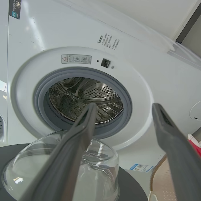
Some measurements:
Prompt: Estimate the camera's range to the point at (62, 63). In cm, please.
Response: 42.2

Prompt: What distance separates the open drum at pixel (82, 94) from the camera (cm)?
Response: 95.0

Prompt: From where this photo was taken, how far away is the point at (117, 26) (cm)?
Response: 35.0

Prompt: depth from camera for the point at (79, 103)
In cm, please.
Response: 94.1

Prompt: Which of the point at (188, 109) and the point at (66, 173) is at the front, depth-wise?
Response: point at (66, 173)

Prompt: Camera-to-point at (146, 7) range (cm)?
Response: 78.4

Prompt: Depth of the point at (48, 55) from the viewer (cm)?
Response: 40.7

